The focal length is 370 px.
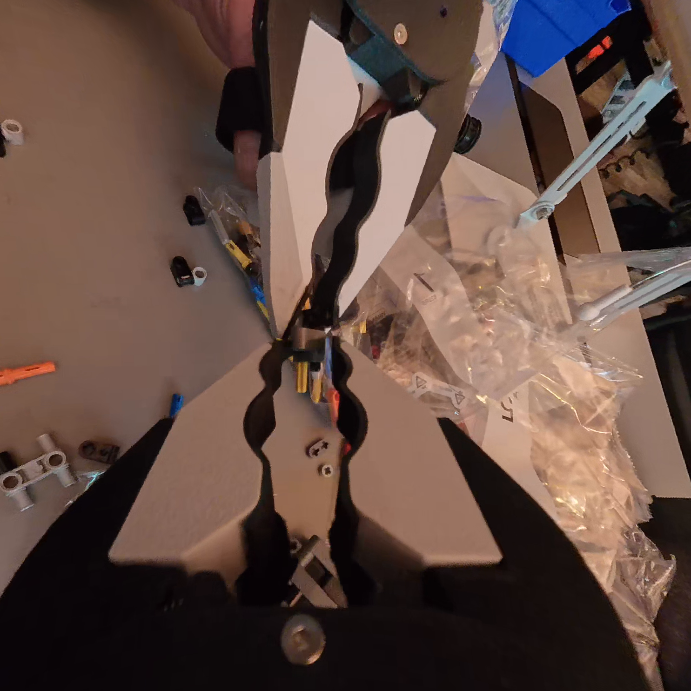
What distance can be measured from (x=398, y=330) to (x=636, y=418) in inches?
14.12

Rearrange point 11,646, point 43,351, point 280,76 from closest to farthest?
point 11,646 < point 280,76 < point 43,351

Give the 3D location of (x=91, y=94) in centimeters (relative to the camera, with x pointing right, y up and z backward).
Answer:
(-14.4, 13.8, -21.0)

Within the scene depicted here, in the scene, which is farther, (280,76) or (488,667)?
(280,76)

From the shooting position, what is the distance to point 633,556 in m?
0.302

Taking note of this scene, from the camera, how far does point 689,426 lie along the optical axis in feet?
3.483

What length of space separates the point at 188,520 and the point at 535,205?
447 mm

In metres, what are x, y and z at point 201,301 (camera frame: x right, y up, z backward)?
(-0.083, 0.023, -0.206)

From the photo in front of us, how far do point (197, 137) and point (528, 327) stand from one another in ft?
0.810

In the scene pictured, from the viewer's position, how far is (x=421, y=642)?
0.047m

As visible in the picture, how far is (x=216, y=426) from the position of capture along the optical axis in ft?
0.281

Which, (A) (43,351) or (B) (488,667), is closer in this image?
(B) (488,667)

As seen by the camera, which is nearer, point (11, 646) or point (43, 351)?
point (11, 646)

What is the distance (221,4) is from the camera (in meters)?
0.161

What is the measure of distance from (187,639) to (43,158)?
23.4 cm

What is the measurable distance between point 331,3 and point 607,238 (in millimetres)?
551

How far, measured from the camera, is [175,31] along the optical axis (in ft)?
0.847

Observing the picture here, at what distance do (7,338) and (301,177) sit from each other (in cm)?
14.3

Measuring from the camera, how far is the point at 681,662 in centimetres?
32.4

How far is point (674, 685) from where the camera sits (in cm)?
32.5

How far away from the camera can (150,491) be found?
0.221ft

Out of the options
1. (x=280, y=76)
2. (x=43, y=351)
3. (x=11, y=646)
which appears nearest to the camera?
(x=11, y=646)

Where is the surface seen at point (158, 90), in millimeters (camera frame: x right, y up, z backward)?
(-118, 154, -236)
